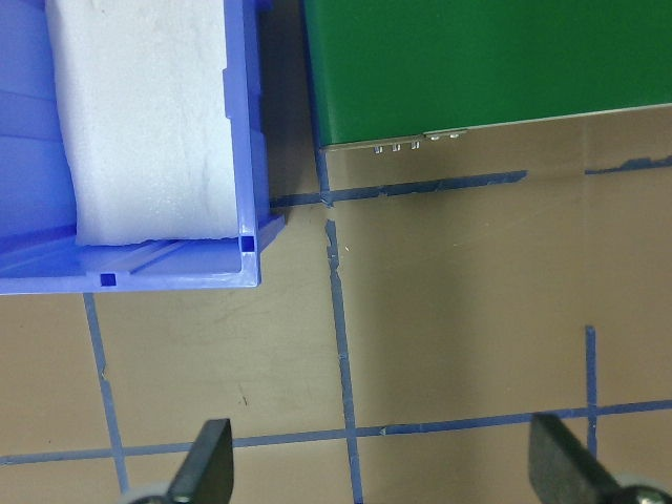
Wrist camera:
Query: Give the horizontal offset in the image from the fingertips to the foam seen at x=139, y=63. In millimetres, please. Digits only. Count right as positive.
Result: -176
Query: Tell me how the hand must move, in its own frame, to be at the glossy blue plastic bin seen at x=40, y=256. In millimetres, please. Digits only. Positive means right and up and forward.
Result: (-242, 31, 215)
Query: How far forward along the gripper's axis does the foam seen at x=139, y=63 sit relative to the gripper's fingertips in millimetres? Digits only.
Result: 254
